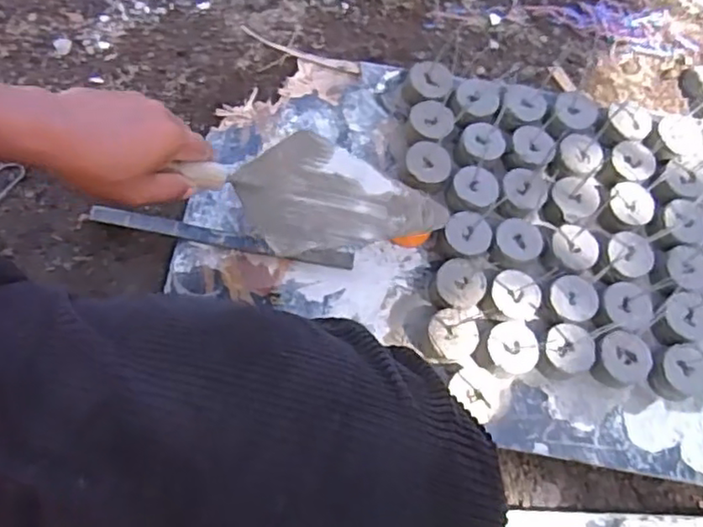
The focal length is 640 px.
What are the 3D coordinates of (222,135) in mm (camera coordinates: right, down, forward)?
(-155, -152, 758)

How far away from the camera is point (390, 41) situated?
88.1cm

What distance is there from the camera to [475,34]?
2.958ft

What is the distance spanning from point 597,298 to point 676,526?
0.239 metres

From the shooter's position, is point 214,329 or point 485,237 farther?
point 485,237

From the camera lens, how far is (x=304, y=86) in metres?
0.806

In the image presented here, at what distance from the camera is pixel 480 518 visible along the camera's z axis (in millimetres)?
260

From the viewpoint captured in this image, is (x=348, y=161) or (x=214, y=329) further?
(x=348, y=161)

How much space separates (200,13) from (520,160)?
18.17 inches

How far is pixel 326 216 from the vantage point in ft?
2.123

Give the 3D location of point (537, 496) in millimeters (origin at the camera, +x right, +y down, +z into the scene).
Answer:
(191, 243, 674)

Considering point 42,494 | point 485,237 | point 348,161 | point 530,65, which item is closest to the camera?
point 42,494

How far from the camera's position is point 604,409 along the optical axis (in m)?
0.688

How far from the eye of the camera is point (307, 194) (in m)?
0.637

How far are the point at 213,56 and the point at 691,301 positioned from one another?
2.070 feet

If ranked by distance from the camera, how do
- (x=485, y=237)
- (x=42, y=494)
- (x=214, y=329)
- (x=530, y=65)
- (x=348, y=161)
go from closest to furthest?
(x=42, y=494) → (x=214, y=329) → (x=348, y=161) → (x=485, y=237) → (x=530, y=65)

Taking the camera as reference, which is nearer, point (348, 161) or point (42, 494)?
point (42, 494)

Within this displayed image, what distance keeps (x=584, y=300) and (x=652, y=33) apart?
0.460 metres

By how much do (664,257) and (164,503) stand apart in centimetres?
64.8

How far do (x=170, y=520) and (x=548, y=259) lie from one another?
55.5cm

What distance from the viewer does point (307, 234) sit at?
0.644 meters

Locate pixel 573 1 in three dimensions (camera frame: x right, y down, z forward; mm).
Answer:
(314, -375, 953)

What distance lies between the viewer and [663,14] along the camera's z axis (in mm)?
950
